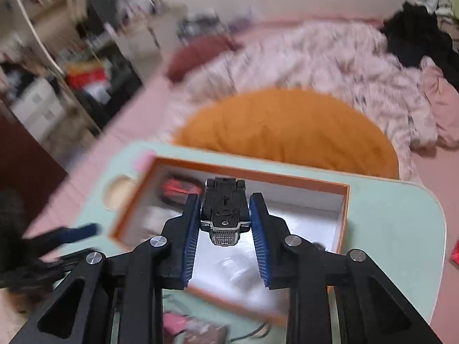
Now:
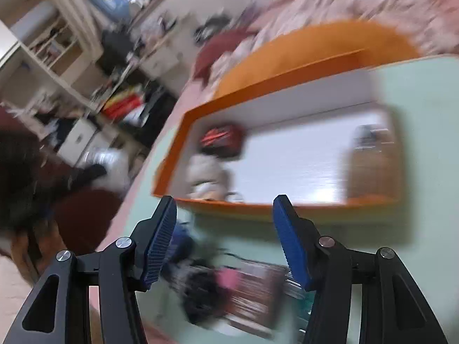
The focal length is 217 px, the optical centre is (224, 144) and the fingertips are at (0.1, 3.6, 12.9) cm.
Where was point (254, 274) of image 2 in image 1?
[199, 328]
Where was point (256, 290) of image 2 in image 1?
[200, 338]
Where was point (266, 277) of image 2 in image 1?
[209, 331]
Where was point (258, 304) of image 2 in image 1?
out of view
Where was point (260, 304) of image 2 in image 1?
out of view
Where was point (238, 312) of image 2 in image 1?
out of view
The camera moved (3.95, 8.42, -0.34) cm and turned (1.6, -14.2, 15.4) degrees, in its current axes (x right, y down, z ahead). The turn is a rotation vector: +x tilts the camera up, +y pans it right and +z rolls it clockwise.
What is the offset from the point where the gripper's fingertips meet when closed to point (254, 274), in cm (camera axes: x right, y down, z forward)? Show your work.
Match in image 1: (199, 328)
Lens distortion: too large to triangulate
Depth ≈ 15.8 cm
Right of the camera ≈ 2.6 cm
Down from the camera ≈ 11.0 cm
Offset = (right, down, depth) - fingertips = (2.6, 11.0, 15.8) - (0.1, 3.6, 12.9) = (2.5, 7.4, 2.9) cm
Between the fingers? no
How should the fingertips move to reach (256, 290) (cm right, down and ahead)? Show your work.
Match in image 1: (200, 338)
Lens distortion: too large to triangulate
Depth ≈ 14.9 cm
Right of the camera ≈ 2.7 cm
Down from the camera ≈ 12.1 cm
Offset = (right, down, depth) - fingertips = (2.7, 12.1, 14.9) - (0.1, 3.6, 12.9) = (2.6, 8.5, 2.0) cm
Between the fingers? no
